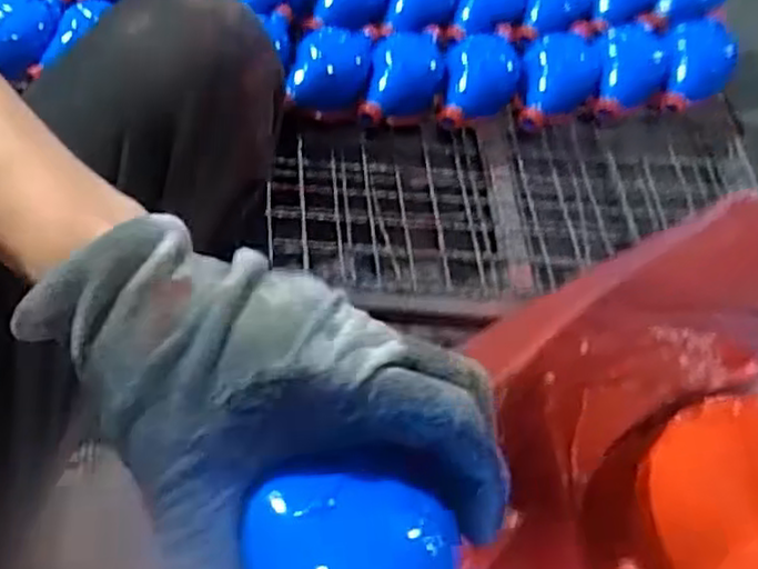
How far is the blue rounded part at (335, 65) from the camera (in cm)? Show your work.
Edges: (329, 26), (329, 115)
True span ≈ 9.7 cm
Span in the image = 115 − 26 = 89 px
Focal length ≈ 800 px
Distance = focal length × true span / span in the image = 800 × 9.7 / 89 = 87.2 cm
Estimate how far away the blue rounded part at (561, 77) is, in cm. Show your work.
Edges: (561, 32), (561, 116)
True span ≈ 9.3 cm
Span in the image = 116 − 32 = 84 px
Distance = focal length × true span / span in the image = 800 × 9.3 / 84 = 88.6 cm
